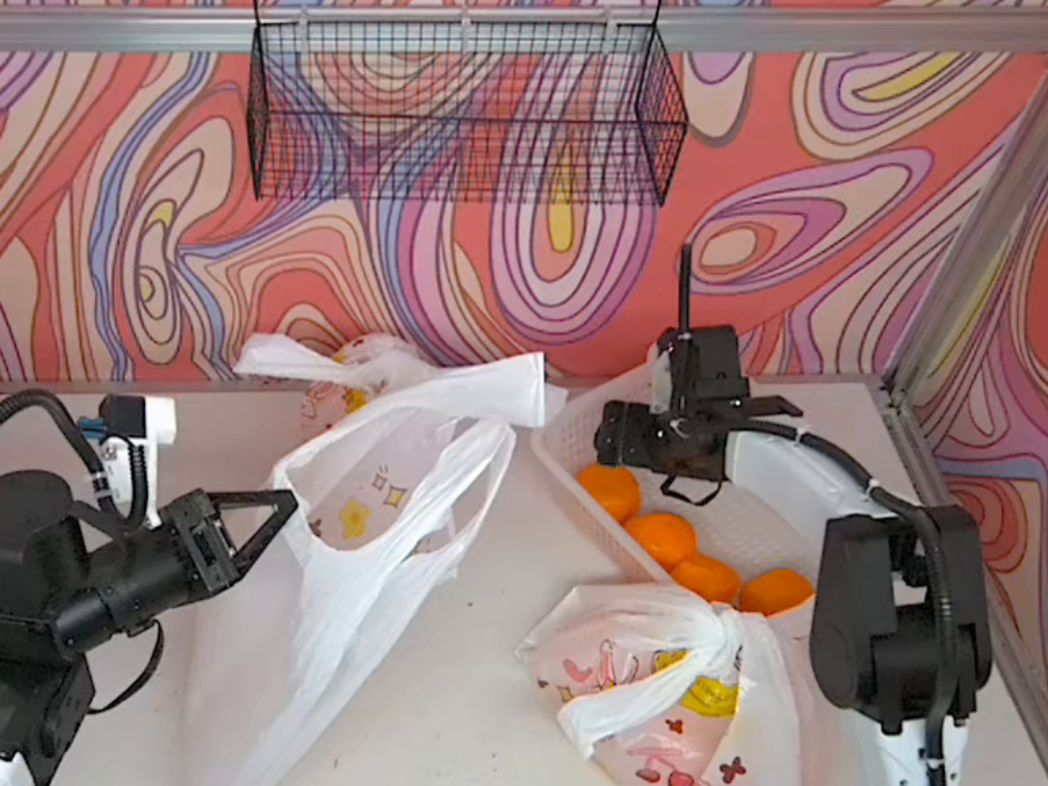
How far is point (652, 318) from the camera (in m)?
1.202
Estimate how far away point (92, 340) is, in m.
1.216
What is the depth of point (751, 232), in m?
1.118
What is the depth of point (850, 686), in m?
0.641
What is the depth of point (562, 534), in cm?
109.0
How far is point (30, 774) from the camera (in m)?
0.533
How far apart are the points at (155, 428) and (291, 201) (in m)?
0.502
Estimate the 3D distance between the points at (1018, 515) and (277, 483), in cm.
82.0
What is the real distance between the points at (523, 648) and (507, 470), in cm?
41.5
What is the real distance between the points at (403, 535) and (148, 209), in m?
0.627
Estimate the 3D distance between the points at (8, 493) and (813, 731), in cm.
64.8
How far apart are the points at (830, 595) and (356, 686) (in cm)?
32.1
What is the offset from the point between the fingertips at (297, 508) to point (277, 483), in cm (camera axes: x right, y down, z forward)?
-1.5, -1.7, 0.7
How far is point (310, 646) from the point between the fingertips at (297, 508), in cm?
9.9
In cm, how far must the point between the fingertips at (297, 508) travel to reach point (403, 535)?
10.7
